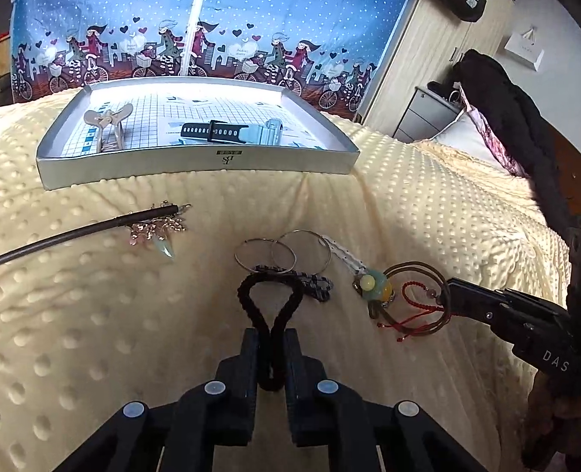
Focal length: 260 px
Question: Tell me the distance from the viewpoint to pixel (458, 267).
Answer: approx. 26.9 centimeters

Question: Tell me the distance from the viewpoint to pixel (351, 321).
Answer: approx. 16.5 centimeters

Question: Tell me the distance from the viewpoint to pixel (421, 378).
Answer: approx. 14.3 centimeters

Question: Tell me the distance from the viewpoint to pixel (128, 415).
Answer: approx. 5.1 centimeters

